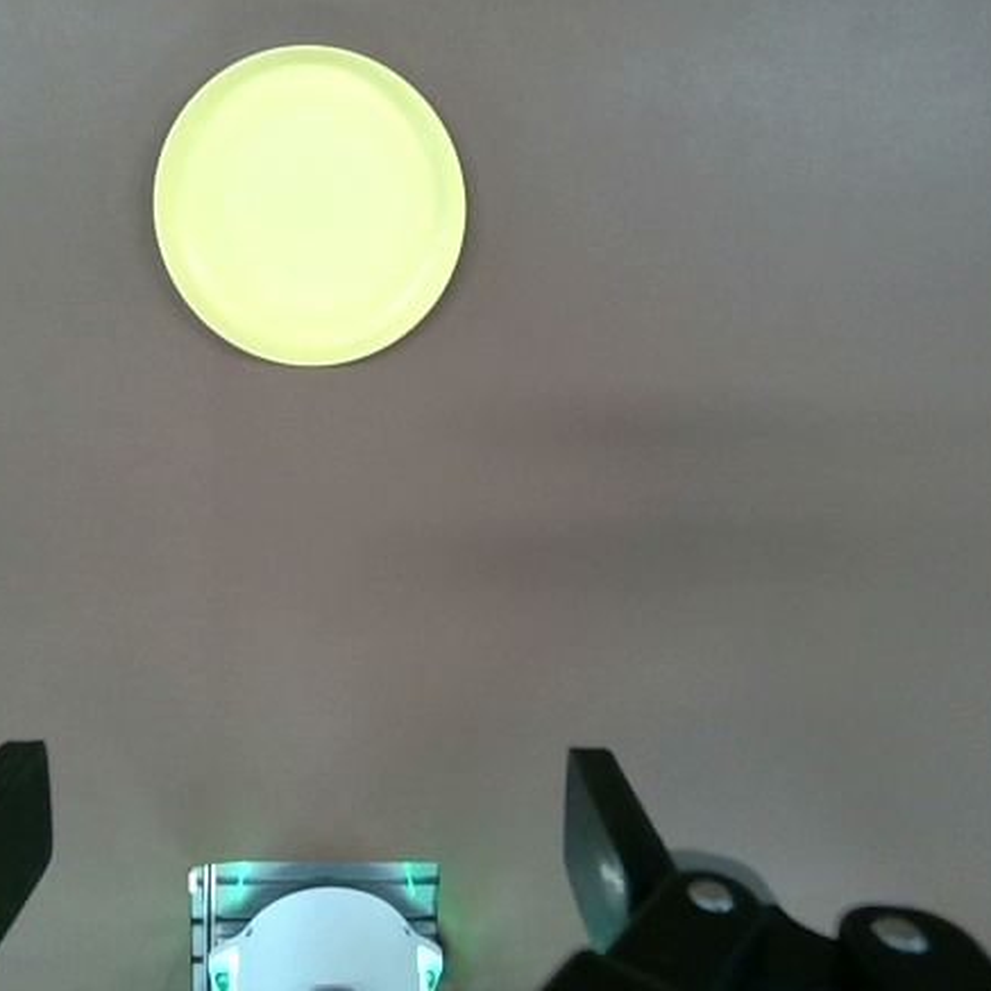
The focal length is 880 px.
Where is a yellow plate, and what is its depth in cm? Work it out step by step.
Pixel: (311, 187)
Edge pixels: (309, 46), (309, 363)
Span in the image = 363 - 46 = 317 px
Physical span ≈ 18.4 cm
Depth = focal length · physical span / span in the image = 880 · 18.4 / 317 = 51.1 cm
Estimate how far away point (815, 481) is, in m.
0.61
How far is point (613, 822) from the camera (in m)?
0.12
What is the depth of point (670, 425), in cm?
59.0
